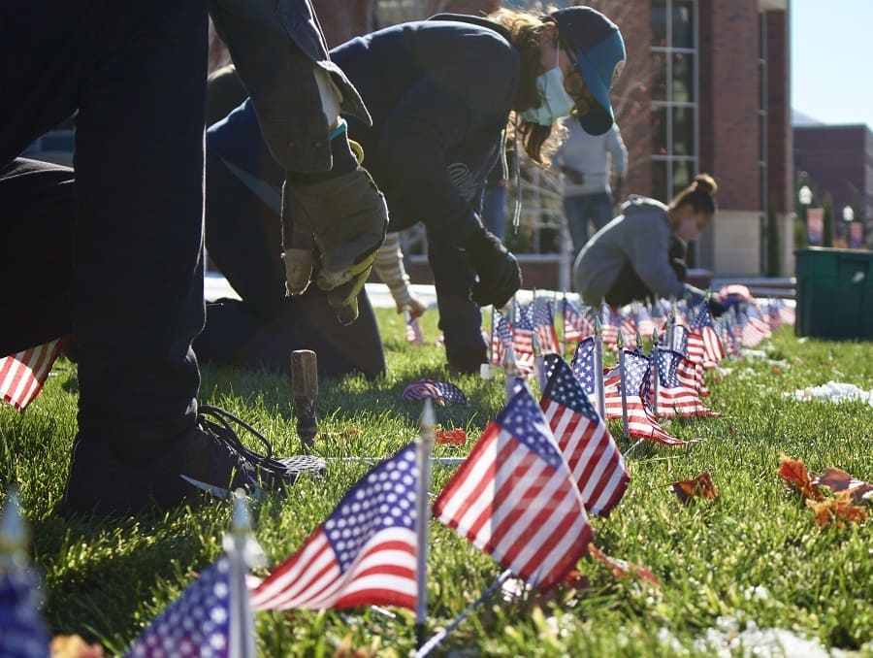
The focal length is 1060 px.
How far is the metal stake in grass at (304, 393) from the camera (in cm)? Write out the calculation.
Edge pixels: (304, 349), (304, 447)
True size ≈ 30.7 cm
Apparent size = 447 - 349 = 98 px
Distance from the camera = focal length * true size / apparent size = 1060 * 30.7 / 98 = 332.1 cm
